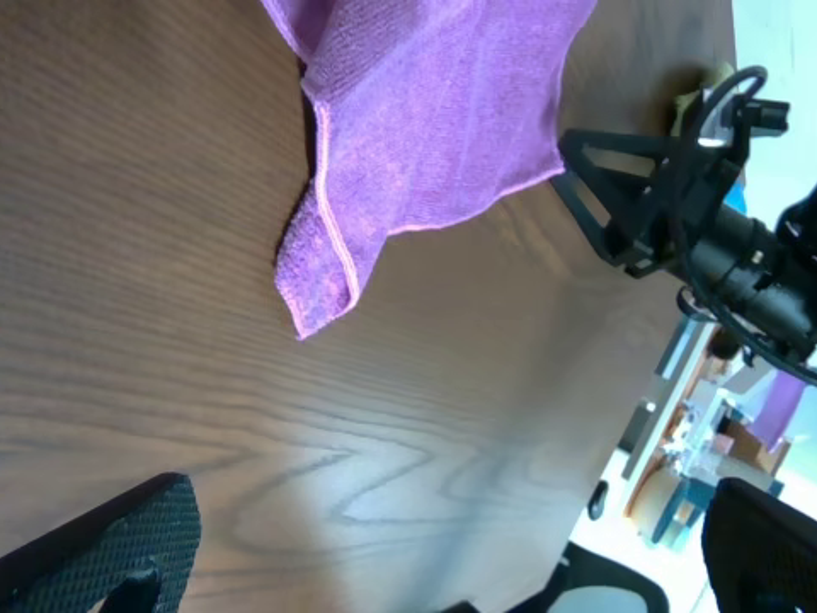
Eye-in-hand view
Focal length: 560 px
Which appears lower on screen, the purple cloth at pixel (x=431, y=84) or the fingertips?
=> the fingertips
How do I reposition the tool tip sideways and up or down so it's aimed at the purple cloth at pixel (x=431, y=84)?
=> 0.6 cm to the left and 5.1 cm up
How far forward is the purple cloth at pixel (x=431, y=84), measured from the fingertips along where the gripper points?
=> ~23.0 cm
